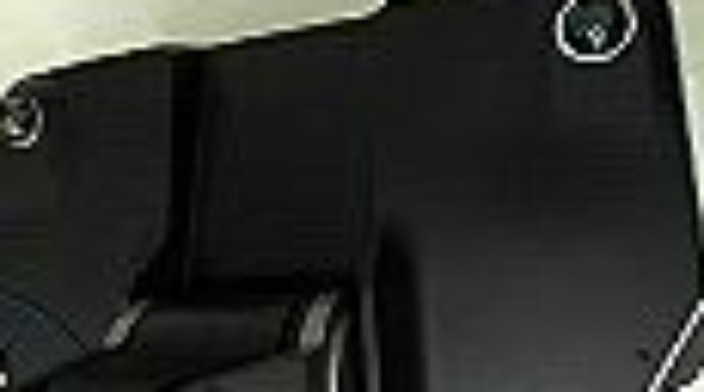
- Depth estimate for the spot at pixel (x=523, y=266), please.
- about 15.5 inches
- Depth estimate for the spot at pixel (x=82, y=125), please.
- about 21.7 inches
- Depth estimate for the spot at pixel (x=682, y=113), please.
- about 15.1 inches
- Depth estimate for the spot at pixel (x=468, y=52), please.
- about 16.8 inches
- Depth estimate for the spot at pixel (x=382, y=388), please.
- about 15.2 inches
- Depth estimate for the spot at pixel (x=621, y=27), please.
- about 15.4 inches
